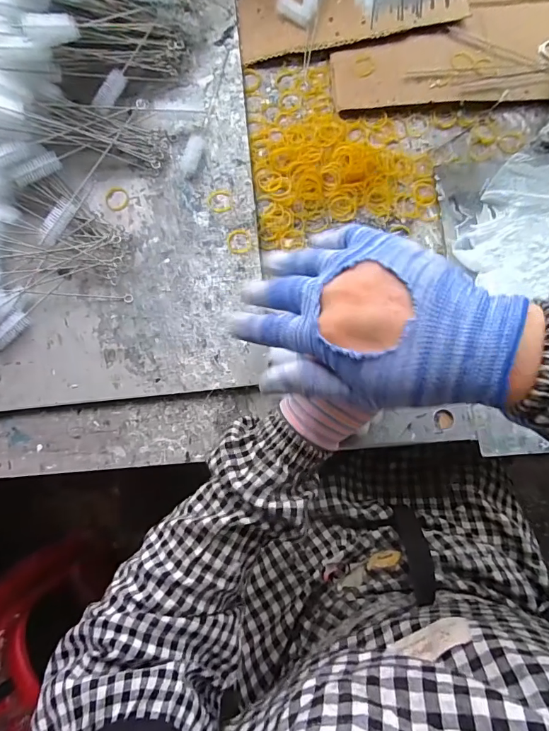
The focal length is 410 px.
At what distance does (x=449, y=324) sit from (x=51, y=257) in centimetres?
43.3

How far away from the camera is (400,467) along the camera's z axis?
0.54 m

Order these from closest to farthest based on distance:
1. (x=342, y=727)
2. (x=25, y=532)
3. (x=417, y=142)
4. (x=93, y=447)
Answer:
(x=342, y=727) < (x=93, y=447) < (x=417, y=142) < (x=25, y=532)

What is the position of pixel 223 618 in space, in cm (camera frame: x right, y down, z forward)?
(-3.8, 18.7, 30.5)

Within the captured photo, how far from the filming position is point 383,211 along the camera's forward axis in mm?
487

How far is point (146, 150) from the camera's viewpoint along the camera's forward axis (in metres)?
0.48

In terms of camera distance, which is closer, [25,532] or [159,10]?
[159,10]

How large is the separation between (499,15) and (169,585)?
2.344ft

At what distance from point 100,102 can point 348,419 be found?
45.5 centimetres

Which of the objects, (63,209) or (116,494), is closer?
(63,209)

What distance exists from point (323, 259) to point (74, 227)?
1.115 feet

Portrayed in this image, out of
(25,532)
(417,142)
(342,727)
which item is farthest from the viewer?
(25,532)

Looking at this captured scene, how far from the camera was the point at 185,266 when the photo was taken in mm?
475

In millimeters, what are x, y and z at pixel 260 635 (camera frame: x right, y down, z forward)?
(-15, 288, 443)

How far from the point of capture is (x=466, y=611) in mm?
335

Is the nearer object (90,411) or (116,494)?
(90,411)

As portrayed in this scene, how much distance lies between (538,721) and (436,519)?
0.29 meters

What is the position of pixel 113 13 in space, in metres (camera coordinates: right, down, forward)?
(-0.177, -0.388, 0.457)

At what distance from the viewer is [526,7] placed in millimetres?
509

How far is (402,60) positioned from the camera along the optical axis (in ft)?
1.63

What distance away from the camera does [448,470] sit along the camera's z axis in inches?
20.50

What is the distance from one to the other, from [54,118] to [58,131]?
0.02 m

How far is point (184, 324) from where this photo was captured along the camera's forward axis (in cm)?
46.4
